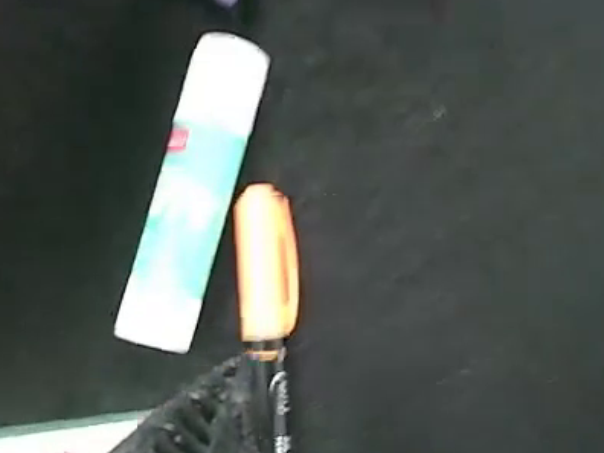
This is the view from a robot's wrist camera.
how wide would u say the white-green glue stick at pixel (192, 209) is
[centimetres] 2.0 centimetres
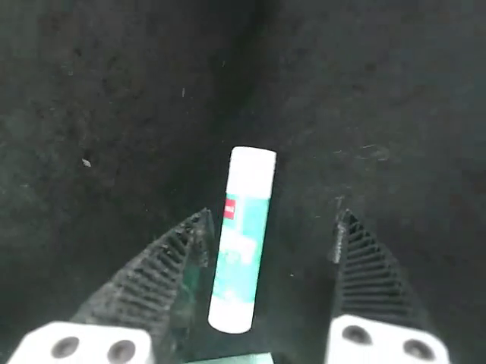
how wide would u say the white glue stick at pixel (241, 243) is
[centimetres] 2.0 centimetres
